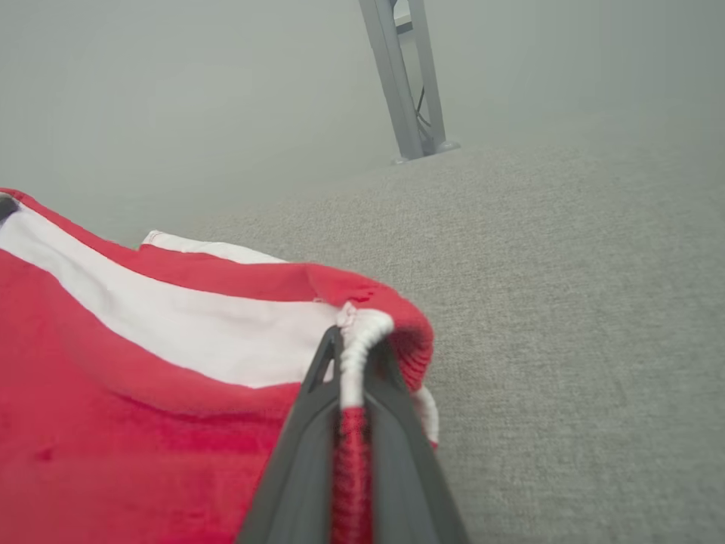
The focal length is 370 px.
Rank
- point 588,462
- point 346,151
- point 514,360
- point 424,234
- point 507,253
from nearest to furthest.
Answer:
point 588,462
point 514,360
point 507,253
point 424,234
point 346,151

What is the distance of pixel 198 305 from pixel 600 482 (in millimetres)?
166

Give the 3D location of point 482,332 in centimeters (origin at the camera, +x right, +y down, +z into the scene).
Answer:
(4.5, 2.3, 13.9)

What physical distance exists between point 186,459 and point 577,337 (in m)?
0.14

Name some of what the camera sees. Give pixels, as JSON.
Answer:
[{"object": "cloth", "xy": [92, 363]}]

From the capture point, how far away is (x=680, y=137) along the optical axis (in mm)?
205

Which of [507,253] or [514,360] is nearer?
[514,360]

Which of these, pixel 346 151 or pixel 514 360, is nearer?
pixel 514 360

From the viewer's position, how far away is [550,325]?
5.24 inches

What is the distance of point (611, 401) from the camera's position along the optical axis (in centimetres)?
10.7

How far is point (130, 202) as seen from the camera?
26.55 inches

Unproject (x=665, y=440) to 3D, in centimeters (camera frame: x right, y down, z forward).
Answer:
(8.1, 4.5, 9.6)

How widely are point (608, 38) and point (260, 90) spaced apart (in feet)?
1.48

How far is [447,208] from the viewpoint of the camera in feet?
0.70

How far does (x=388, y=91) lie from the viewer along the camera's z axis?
535 mm

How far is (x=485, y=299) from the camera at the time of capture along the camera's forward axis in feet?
0.50

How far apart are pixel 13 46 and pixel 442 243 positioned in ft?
2.33

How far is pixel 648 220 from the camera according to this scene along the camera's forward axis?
16.1cm
